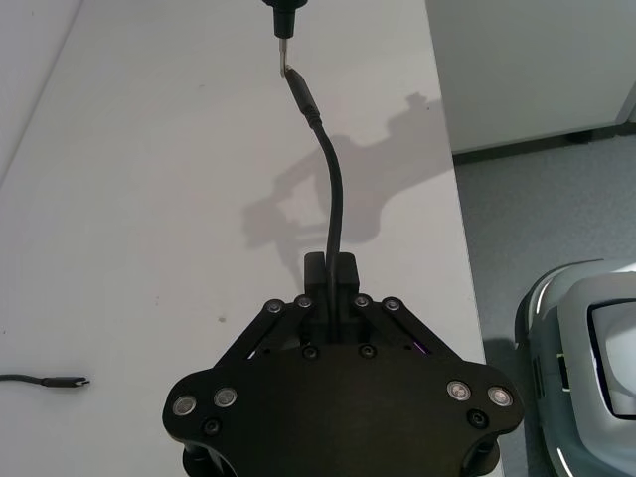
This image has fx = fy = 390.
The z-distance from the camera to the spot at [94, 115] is 450 millimetres.
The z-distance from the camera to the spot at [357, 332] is 149 millimetres.
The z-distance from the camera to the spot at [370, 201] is 301 millimetres.
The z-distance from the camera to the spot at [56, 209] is 369 millimetres.
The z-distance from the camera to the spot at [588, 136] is 1062 millimetres.
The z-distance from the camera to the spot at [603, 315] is 652 millimetres.
